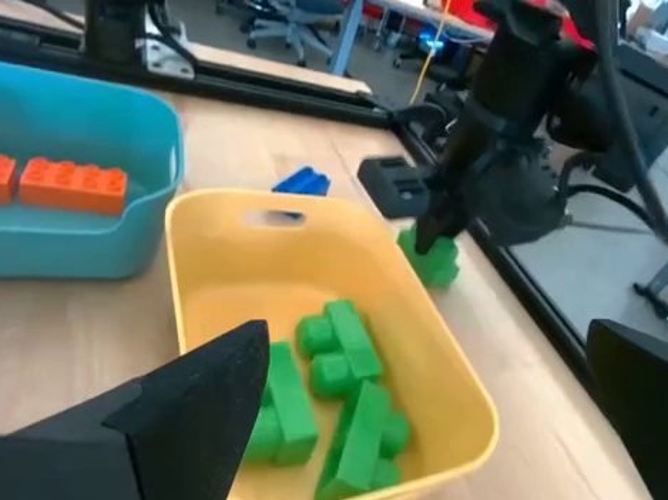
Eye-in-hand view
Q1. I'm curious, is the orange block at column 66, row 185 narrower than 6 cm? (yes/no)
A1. Yes

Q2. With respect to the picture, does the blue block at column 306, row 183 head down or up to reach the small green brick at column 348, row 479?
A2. Down

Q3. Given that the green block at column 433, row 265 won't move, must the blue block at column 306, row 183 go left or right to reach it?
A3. Right

